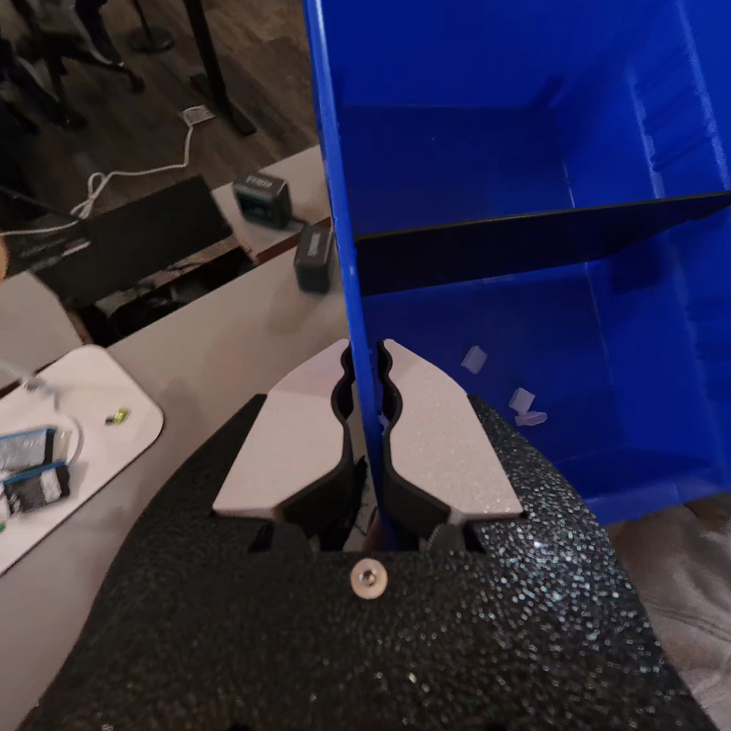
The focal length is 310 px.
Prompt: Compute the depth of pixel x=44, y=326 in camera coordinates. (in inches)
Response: Its depth is about 16.0in.

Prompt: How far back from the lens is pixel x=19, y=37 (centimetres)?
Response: It's about 146.1cm away.

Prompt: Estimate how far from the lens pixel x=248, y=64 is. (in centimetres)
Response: About 185.4cm.

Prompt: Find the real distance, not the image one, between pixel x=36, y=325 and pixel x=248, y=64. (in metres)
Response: I'd say 2.303m.

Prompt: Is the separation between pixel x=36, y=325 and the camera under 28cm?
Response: nope

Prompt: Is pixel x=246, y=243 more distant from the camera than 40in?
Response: nope

